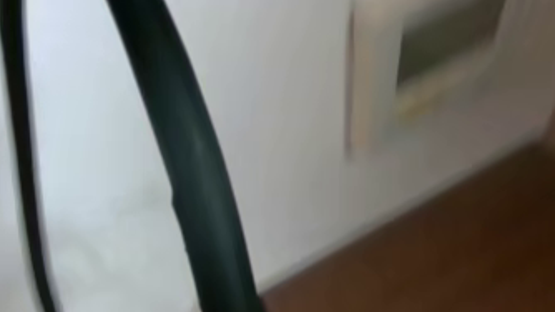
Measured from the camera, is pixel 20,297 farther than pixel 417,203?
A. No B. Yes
A.
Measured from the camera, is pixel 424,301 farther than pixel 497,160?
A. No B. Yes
A.
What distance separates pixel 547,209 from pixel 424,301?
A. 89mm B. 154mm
B.
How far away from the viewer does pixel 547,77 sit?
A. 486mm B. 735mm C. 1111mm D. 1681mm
A.
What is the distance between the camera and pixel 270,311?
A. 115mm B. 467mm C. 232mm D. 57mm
B.
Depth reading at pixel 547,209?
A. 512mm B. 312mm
A.
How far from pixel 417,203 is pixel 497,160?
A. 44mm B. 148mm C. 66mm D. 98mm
D.
